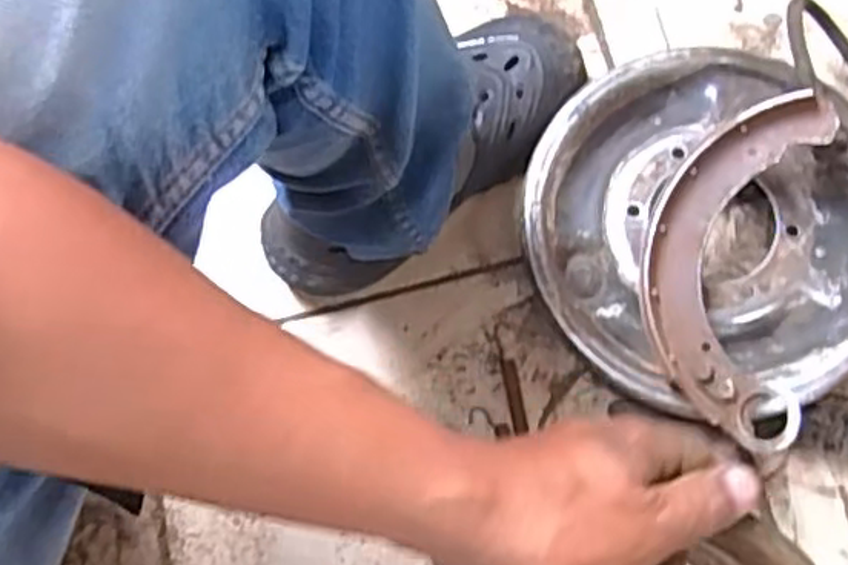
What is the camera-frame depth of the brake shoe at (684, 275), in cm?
64.2
